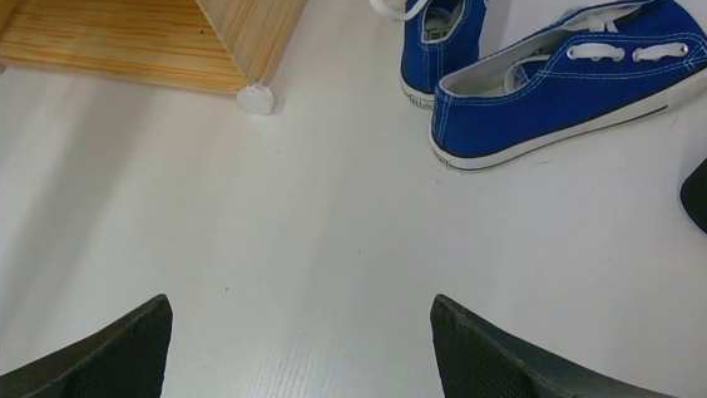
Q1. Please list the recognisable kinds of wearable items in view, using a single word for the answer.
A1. Sneakers

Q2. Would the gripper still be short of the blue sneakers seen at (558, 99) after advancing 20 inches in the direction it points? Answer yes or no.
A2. no

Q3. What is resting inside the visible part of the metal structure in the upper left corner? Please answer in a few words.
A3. Nothing visible; it appears wooden, not metal.

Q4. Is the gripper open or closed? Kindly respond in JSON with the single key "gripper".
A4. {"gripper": "open"}

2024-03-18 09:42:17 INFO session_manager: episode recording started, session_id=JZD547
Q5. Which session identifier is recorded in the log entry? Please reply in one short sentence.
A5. The session identifier is JZD547.

